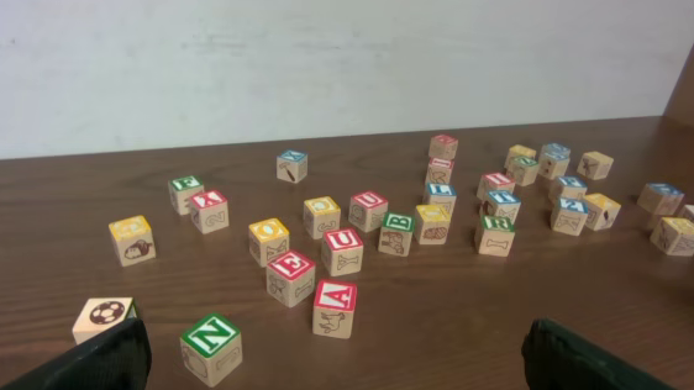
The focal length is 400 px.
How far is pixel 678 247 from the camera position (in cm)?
43.5

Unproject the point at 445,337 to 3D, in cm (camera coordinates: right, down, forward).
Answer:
(7.7, 11.2, 31.5)

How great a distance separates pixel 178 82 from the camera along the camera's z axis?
54.1 cm

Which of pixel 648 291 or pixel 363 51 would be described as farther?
pixel 363 51

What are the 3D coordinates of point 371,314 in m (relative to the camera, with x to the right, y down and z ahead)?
(0.019, 0.098, 0.330)

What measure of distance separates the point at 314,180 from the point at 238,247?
16.3cm

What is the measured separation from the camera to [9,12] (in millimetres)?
445

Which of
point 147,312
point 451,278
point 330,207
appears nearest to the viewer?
point 147,312

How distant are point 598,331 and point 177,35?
566 mm

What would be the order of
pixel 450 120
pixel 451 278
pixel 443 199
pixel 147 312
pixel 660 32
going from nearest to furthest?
1. pixel 147 312
2. pixel 451 278
3. pixel 443 199
4. pixel 450 120
5. pixel 660 32

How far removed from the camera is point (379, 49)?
62.1 cm

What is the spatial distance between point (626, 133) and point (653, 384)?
899 mm

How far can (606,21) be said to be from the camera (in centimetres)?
75.0

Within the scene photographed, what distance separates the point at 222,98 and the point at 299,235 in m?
0.272

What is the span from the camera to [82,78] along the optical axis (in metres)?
0.499

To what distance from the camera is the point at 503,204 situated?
1.470 feet

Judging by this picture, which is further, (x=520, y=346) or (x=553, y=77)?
(x=553, y=77)

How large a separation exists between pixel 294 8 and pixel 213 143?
22.7 centimetres

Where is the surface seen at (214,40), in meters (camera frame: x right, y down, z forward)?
(-0.178, -0.208, 0.533)

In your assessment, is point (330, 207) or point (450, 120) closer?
point (330, 207)

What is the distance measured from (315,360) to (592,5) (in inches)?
30.66

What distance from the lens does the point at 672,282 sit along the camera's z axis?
0.402 metres

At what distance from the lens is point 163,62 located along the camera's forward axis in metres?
0.524
